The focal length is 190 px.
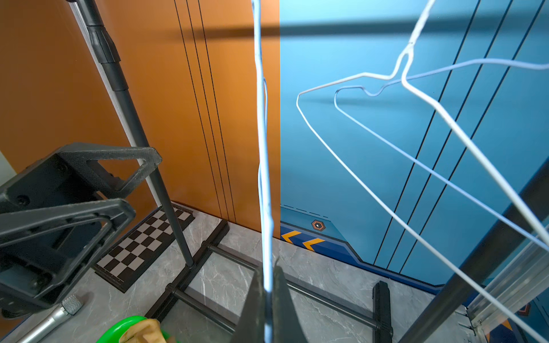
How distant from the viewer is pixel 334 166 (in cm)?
51.9

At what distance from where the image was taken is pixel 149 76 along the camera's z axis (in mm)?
622

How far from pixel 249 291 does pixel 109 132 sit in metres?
0.861

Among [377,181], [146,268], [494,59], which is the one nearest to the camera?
[494,59]

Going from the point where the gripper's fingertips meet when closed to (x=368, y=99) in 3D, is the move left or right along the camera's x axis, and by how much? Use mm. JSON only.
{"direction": "right", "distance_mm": 214}

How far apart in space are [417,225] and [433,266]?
14.7 centimetres

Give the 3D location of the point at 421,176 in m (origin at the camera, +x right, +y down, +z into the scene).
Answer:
(0.354, 0.020, 0.445)

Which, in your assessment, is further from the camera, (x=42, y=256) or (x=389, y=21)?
(x=389, y=21)

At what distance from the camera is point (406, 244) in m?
0.548

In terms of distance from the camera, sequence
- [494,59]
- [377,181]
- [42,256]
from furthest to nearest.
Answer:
1. [377,181]
2. [494,59]
3. [42,256]

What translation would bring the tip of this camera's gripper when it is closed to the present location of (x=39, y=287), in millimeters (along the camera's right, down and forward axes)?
(-145, 20, 26)

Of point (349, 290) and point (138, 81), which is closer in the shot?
point (349, 290)

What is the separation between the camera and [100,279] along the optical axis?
24.84 inches

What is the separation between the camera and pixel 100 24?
0.304 metres

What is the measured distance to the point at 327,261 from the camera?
658mm

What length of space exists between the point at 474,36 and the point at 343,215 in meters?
0.447

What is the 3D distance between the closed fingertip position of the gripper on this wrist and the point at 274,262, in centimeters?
61.7

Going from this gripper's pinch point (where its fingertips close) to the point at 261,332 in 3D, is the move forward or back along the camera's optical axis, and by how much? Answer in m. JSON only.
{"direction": "back", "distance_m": 0.035}

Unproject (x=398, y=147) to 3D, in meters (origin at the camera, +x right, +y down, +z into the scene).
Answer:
(0.293, -0.043, 0.435)

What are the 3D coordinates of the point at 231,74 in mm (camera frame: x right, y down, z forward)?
(-99, -229, 507)

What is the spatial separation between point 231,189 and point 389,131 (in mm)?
534

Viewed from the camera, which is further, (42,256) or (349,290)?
(349,290)

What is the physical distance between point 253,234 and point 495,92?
28.39 inches

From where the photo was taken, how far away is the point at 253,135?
22.58 inches

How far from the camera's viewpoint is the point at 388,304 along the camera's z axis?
51.6 centimetres

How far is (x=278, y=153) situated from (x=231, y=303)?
1.417 ft

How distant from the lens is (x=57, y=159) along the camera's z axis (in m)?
0.164
